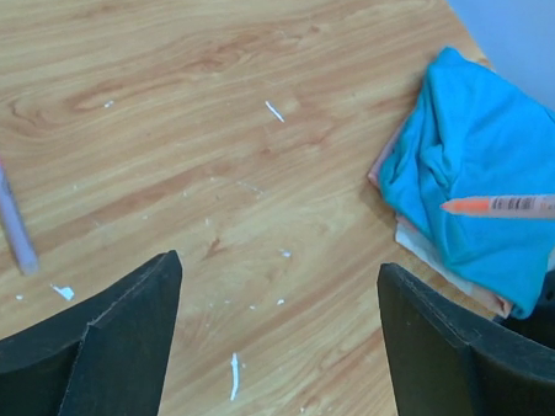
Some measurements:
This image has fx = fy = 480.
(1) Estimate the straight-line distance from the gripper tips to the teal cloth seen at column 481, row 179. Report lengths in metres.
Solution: Looks like 0.443 m.
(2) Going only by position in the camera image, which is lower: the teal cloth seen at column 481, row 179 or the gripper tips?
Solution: The gripper tips are lower in the camera image.
